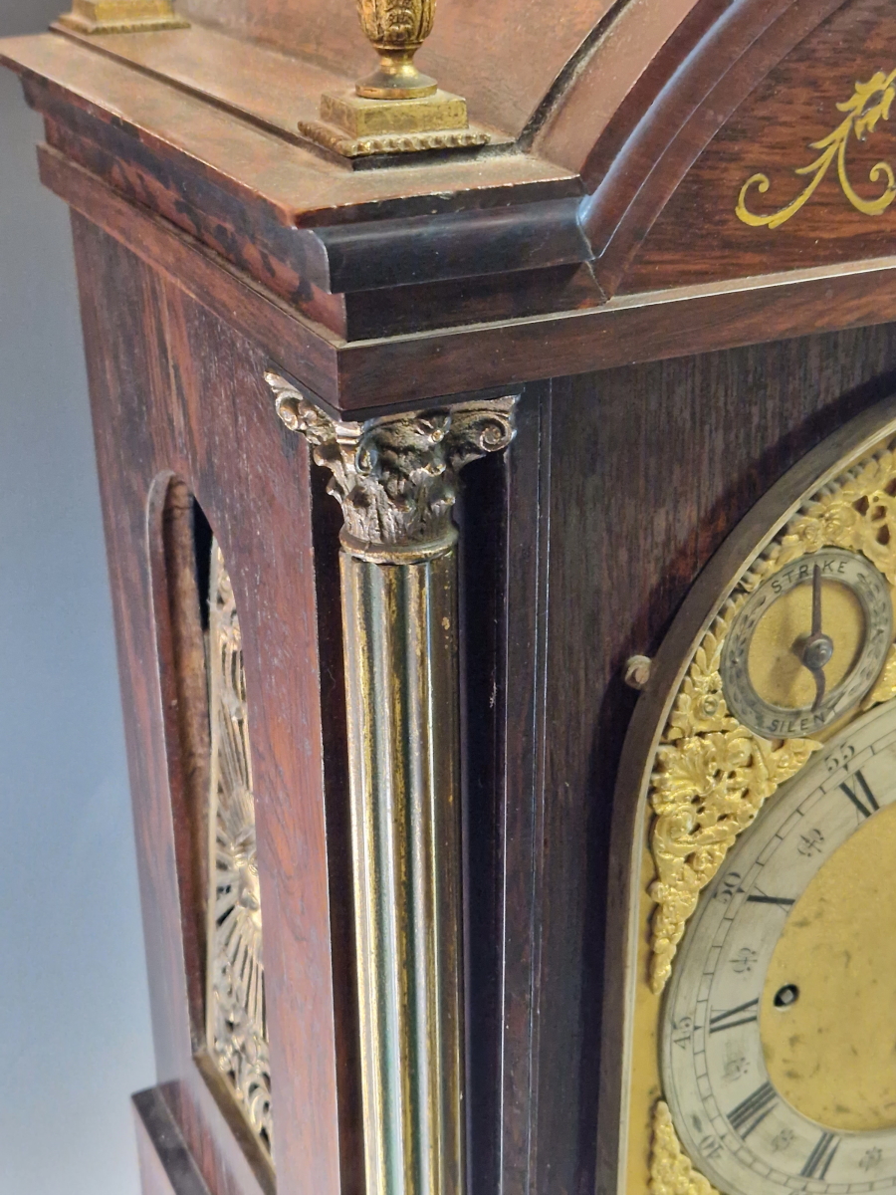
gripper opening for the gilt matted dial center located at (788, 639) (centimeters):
4.2
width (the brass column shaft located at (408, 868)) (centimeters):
2.8
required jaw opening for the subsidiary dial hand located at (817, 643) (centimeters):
0.9
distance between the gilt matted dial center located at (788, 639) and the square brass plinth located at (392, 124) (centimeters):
20.8
